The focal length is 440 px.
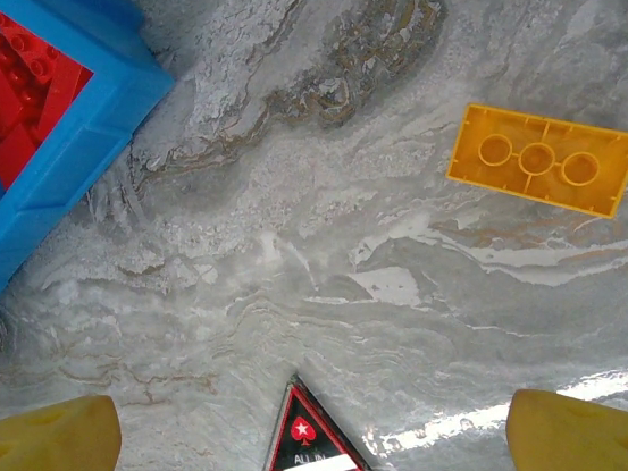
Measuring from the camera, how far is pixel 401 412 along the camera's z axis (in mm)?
228

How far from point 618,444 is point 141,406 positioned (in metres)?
0.297

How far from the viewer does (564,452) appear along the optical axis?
7.4 centimetres

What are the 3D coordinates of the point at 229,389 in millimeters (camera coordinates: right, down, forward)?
(-52, 95, 269)

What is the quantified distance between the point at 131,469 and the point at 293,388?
0.158m

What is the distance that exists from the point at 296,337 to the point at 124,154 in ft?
0.526

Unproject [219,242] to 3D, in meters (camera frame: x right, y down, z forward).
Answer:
(-0.056, 0.004, 0.262)

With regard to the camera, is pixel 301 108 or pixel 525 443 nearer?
pixel 525 443

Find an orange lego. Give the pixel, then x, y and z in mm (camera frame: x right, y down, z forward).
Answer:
(544,159), at (93, -31, 179)

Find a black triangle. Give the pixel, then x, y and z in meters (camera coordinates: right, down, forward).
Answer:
[314, 442], at (0.000, 0.115, 0.243)

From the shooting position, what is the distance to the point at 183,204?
10.60 inches

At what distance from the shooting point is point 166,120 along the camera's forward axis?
26.8 cm

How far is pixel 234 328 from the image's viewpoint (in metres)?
0.263

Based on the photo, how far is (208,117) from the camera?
257 mm

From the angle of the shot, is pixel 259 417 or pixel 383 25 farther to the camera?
pixel 259 417

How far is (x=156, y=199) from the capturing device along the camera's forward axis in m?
0.277

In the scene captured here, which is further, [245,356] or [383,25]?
[245,356]

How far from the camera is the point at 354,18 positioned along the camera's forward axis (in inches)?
8.65

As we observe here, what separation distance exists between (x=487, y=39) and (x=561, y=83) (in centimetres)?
3.7
